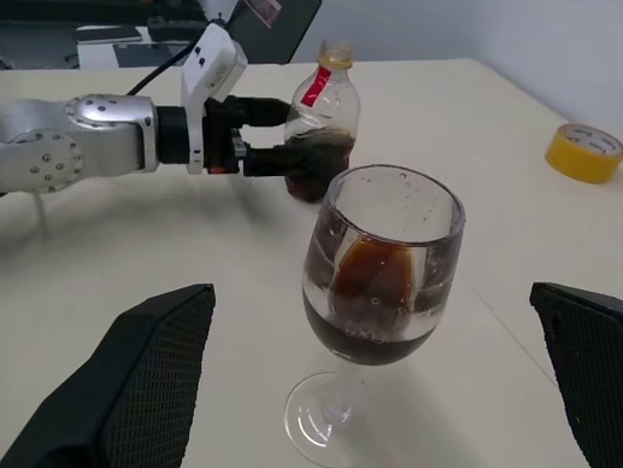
Which side of the image is free of the yellow tape roll, left or right?
left

Suppose a half-photo thumbnail must exclude the yellow tape roll. Which half, right or left, should it show?
left

